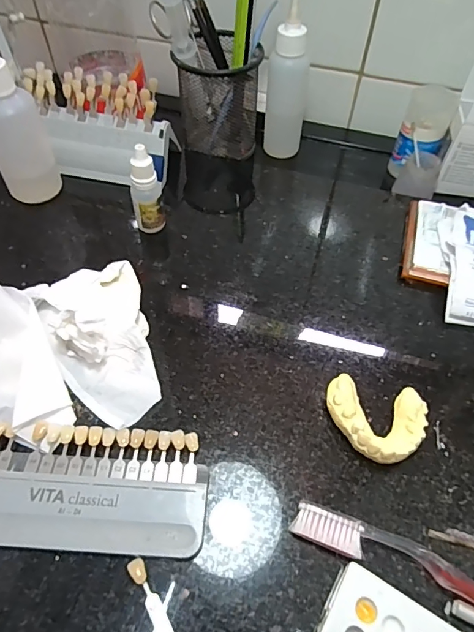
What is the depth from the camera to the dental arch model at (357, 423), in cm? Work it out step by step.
Edges: (327, 409), (428, 410)
Physical span parallel to the image plane ~ 6.3 cm
Apparent span = sqrt((428 - 327)**2 + (410 - 409)**2) = 101 px
Focal length ~ 430 px
Depth = focal length * physical span / apparent span = 430 * 6.3 / 101 = 26.8 cm
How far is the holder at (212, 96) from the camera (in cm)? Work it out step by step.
Edges: (220, 30), (220, 158)
Physical span parallel to the image plane ~ 13.5 cm
Apparent span = 158 - 30 = 128 px
Depth = focal length * physical span / apparent span = 430 * 13.5 / 128 = 45.4 cm
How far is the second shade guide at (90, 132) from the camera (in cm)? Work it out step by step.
Edges: (22, 70), (163, 186)
Physical span parallel to the image plane ~ 17.1 cm
Apparent span = sqrt((163 - 22)**2 + (186 - 70)**2) = 183 px
Depth = focal length * physical span / apparent span = 430 * 17.1 / 183 = 40.2 cm
